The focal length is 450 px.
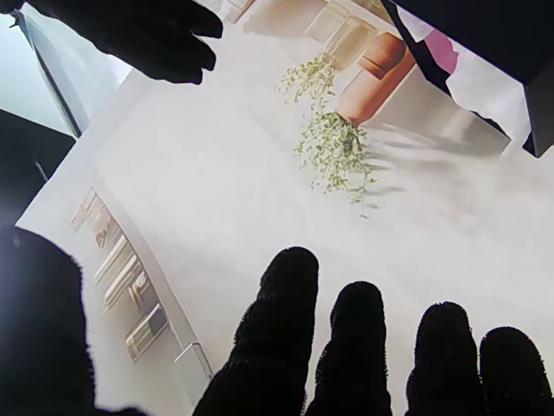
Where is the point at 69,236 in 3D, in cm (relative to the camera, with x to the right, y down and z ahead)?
(-52.1, 7.3, 117.9)

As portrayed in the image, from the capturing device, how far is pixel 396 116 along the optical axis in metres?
0.70

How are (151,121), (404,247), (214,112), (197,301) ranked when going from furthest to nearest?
1. (151,121)
2. (214,112)
3. (197,301)
4. (404,247)

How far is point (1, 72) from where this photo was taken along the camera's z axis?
2.57 metres

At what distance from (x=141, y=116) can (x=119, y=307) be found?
0.47 metres

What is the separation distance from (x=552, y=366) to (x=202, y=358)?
0.56 meters

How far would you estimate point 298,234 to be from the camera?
0.76 metres

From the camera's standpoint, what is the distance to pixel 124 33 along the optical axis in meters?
0.29

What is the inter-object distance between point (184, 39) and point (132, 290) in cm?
76.2

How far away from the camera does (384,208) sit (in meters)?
0.68

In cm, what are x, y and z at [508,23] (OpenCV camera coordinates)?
(12.8, -10.2, 23.7)

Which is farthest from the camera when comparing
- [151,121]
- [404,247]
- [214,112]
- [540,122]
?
[151,121]

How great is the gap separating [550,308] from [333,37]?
1.912ft

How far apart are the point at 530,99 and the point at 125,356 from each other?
0.91 m

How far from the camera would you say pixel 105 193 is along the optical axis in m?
1.14

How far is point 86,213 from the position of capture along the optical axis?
1.16 metres

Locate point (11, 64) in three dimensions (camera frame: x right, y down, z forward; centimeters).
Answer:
(-141.5, -76.7, 253.9)

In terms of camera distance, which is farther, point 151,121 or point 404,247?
point 151,121

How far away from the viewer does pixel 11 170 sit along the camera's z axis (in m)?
2.98

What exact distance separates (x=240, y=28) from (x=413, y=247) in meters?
0.64

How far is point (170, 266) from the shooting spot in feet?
3.03

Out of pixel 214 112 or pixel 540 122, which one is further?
pixel 214 112
